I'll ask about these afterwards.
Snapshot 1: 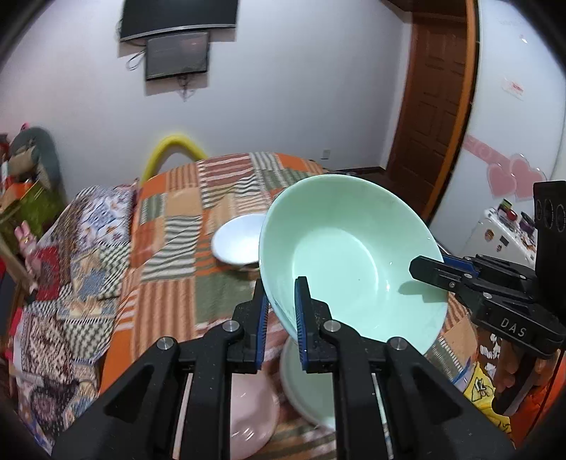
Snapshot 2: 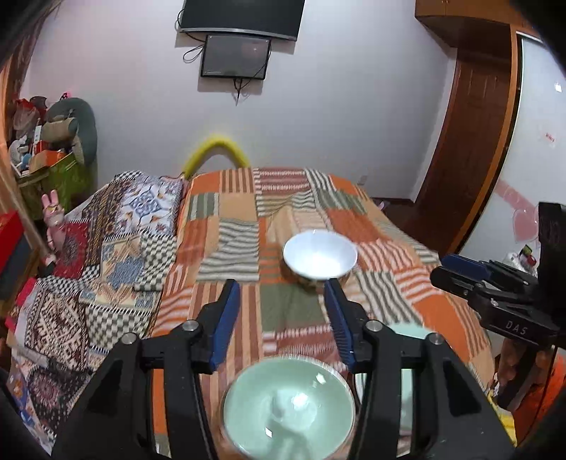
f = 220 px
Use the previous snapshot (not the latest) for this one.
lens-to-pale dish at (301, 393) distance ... 209 mm
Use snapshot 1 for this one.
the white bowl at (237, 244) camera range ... 444 mm
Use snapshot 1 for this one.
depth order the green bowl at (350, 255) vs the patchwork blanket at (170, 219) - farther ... the patchwork blanket
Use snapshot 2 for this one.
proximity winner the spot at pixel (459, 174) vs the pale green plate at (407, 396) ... the pale green plate at (407, 396)
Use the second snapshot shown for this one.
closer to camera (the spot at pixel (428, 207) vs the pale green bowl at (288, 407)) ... the pale green bowl at (288, 407)
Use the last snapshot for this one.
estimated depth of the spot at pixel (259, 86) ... 1187 mm
